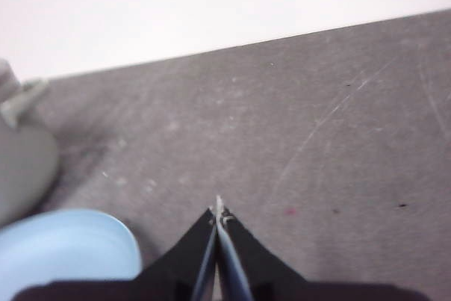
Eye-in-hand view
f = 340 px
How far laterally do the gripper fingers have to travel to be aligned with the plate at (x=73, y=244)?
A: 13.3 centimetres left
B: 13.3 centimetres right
A
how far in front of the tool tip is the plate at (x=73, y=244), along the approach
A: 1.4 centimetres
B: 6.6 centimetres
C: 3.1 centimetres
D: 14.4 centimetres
D
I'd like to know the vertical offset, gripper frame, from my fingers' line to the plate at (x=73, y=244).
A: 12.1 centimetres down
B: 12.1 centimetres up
A
